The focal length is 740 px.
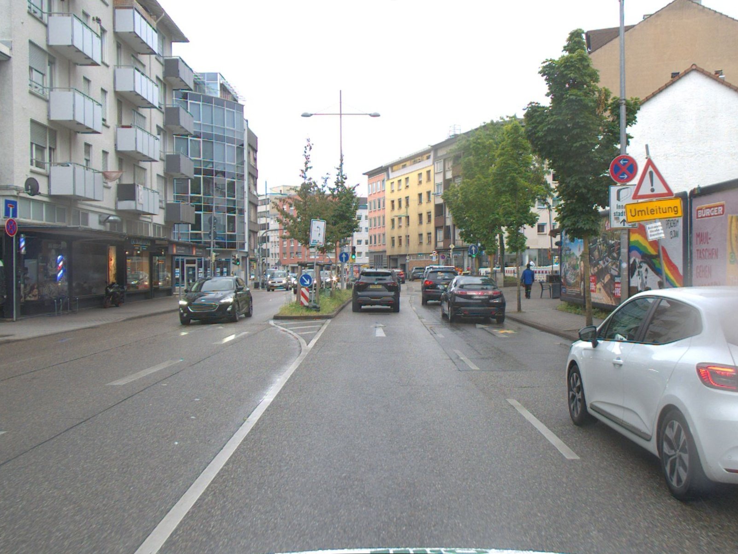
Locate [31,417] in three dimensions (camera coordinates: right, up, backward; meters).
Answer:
(-3.55, -1.41, -7.96)

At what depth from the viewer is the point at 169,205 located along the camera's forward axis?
46038 millimetres

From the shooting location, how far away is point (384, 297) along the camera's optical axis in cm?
2784

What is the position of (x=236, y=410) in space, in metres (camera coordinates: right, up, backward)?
(-1.46, -1.40, -8.24)

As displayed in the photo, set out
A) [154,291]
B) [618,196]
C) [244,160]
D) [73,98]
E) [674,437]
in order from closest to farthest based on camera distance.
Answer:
[674,437] → [618,196] → [73,98] → [154,291] → [244,160]

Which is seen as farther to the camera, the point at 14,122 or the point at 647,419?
the point at 14,122

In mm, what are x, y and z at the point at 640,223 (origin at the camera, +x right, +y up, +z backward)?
(5635, 1062, -15301)

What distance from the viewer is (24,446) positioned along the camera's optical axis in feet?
21.9

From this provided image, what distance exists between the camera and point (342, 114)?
146 feet

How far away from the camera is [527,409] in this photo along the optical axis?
27.2ft

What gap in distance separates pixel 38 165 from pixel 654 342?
2826 cm

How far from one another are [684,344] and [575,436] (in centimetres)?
186

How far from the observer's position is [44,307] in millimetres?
29900

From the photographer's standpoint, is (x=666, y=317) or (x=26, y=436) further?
(x=26, y=436)

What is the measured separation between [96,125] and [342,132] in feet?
53.3

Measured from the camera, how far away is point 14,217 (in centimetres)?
2690

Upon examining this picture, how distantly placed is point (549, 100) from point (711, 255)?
5.49 m

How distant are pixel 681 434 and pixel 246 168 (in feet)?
243

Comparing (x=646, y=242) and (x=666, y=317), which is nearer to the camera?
(x=666, y=317)

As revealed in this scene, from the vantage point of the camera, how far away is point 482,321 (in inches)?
895

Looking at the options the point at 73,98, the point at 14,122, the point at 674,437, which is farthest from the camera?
the point at 73,98

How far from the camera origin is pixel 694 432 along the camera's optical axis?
4981 millimetres

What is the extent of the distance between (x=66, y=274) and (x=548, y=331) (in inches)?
848
